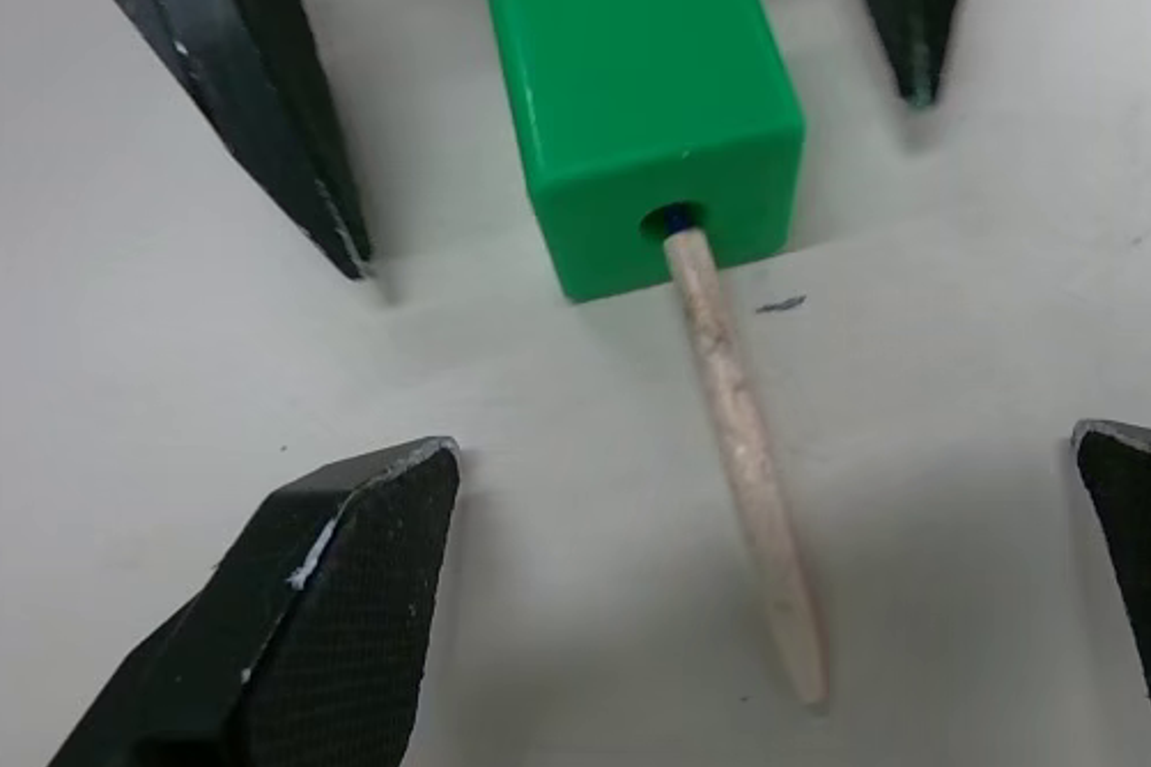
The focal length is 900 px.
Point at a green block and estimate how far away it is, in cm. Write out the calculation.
Position in the image: (653, 102)
Edges: (521, 137), (787, 76)
Span in pixels = √((787 − 521)² + (137 − 76)²) = 273 px
Real span ≈ 2.8 cm
Depth = focal length × real span ÷ span in pixels = 900 × 2.8 ÷ 273 = 9.2 cm
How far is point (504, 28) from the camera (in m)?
0.10
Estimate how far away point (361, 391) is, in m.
0.11
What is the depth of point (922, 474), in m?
0.10
